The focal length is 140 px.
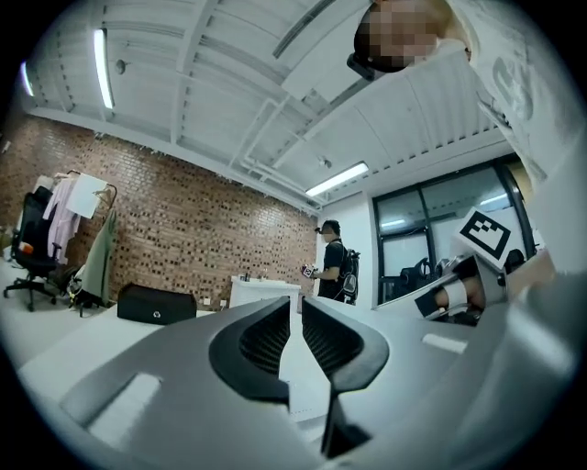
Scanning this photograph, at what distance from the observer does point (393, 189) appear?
2.348 meters

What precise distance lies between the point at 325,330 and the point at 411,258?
2704 millimetres

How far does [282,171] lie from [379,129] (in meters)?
1.849

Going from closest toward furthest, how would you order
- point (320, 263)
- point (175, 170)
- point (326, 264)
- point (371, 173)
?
point (326, 264)
point (175, 170)
point (371, 173)
point (320, 263)

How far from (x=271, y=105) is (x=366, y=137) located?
4.582 ft

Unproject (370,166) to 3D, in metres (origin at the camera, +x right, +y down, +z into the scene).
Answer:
(1.374, -1.195, 2.231)

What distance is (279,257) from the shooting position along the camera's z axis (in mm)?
2621

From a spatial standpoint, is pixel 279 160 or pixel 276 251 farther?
pixel 276 251

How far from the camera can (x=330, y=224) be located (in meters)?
1.381

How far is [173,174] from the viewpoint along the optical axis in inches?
65.38

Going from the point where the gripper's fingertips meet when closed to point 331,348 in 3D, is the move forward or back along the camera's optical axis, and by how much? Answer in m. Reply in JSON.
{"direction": "back", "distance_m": 0.047}

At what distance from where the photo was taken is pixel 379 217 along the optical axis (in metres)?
2.552

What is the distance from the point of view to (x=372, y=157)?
2.015 m

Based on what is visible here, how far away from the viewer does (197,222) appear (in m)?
1.828

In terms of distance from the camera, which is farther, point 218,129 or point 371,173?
point 371,173

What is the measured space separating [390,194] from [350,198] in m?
0.829

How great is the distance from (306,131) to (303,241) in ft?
7.036

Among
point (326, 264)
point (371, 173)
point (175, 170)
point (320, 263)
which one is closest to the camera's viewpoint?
point (326, 264)

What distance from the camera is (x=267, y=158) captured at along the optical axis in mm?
2336

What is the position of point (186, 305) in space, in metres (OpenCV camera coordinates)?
(-0.336, 0.228, 0.333)

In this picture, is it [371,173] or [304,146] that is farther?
[371,173]

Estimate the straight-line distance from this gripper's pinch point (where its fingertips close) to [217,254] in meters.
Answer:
2.205

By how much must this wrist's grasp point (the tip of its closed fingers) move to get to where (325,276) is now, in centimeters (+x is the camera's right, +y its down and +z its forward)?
(24.1, 32.5, 100.0)

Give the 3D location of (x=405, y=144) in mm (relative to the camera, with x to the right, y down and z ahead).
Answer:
(1725, -1360, 1604)

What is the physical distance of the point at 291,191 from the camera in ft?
10.048

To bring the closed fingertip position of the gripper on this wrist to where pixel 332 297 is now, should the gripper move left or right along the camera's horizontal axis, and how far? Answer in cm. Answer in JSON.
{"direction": "right", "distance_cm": 31.0}

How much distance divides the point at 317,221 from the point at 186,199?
282.2 cm
